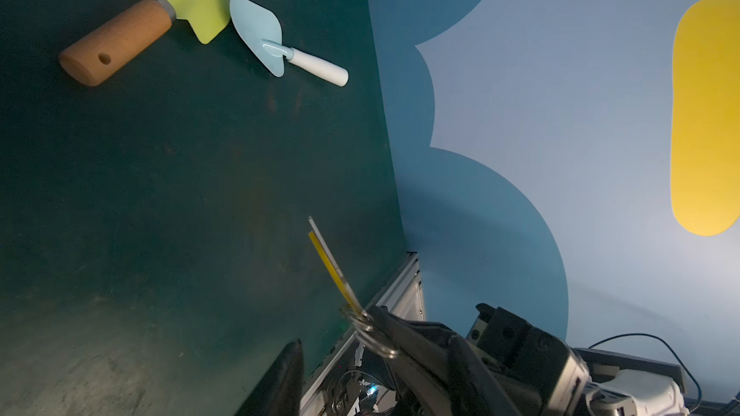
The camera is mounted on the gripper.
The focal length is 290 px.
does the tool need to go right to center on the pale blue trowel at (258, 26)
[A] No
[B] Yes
A
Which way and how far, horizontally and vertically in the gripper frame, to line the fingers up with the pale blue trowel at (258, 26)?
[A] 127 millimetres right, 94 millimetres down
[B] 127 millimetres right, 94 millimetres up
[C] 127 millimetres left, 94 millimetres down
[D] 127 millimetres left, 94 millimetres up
D
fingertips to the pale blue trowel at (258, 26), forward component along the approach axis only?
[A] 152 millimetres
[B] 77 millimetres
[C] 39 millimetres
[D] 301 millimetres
D
